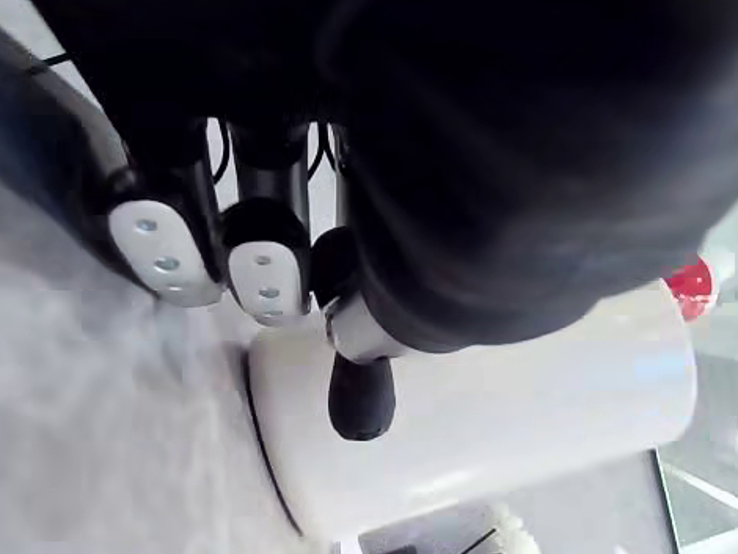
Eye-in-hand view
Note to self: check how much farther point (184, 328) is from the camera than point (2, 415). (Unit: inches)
2.7in
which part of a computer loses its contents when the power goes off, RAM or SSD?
RAM
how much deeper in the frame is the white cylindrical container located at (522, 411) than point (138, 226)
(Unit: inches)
2.7in
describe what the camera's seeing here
A dark robotic hand with pale pads on its fingers is up close to a large white cylinder, with a grey surface on the left and something red at the right edge.
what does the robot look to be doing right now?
It looks to be reaching for or grasping the white object.
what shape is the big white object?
roughly a cylinder
